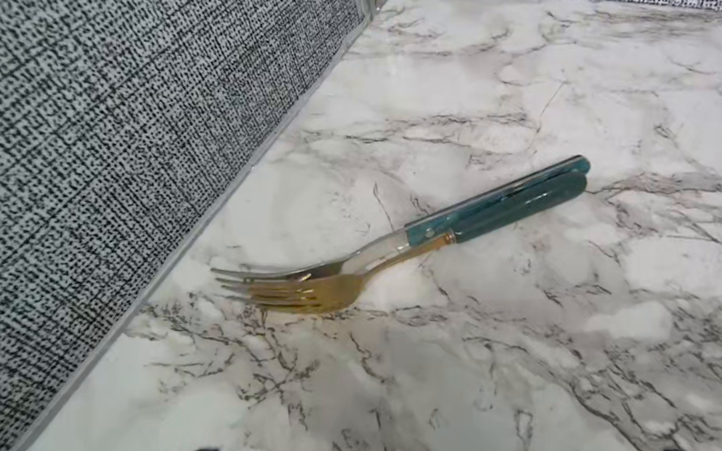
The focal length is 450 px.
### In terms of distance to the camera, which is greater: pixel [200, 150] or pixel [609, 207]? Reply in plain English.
Pixel [200, 150] sits farther back.

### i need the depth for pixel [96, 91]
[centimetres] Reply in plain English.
Somewhere near 29.2 cm.

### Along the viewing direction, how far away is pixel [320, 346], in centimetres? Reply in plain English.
Pixel [320, 346] sits about 21.8 cm away.

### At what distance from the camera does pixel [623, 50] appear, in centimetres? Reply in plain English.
Somewhere near 30.1 cm.

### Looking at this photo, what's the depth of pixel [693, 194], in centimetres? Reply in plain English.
21.7 cm or so.

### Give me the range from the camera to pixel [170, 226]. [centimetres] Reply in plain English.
Its depth is about 33.9 cm.

